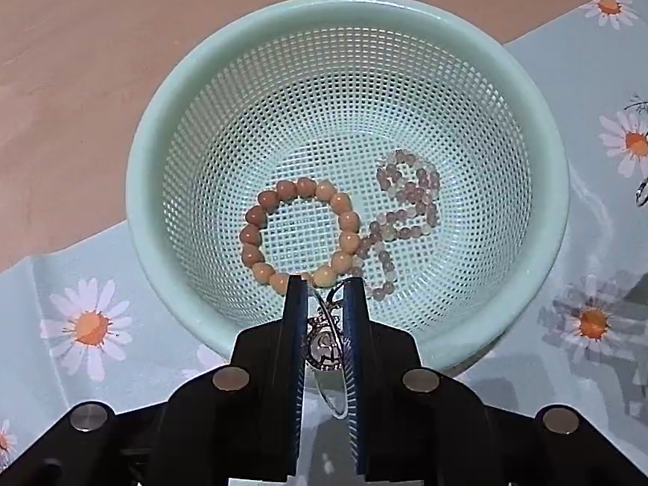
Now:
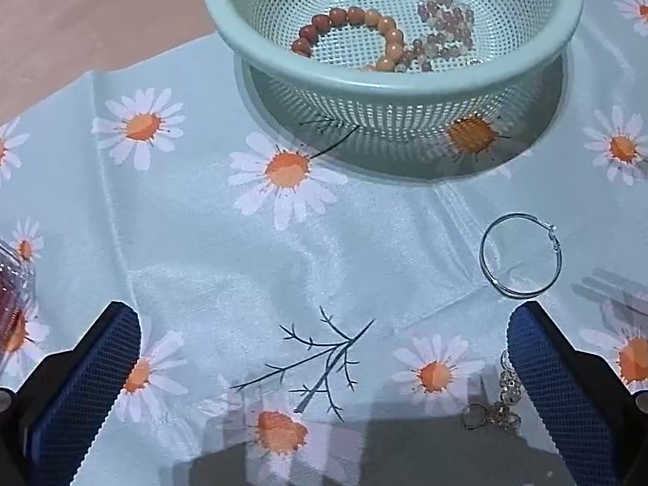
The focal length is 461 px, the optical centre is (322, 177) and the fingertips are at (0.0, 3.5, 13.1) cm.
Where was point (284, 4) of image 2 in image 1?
[229, 168]
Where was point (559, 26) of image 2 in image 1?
[546, 250]
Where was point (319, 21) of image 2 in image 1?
[266, 199]
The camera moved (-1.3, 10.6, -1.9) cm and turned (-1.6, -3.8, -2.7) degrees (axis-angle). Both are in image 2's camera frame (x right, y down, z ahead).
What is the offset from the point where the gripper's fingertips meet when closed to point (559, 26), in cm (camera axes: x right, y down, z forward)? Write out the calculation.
Match in image 1: (546, 250)
Lens distortion: too large to triangulate
Depth by eye ≈ 18.6 cm
Right of the camera ≈ 11.1 cm
Down from the camera ≈ -7.1 cm
From the fingertips = (right, down, depth) - fingertips = (11.1, -7.1, 18.6) - (0.0, 3.5, 13.1) = (11.1, -10.6, 5.5) cm
Between the fingers? no
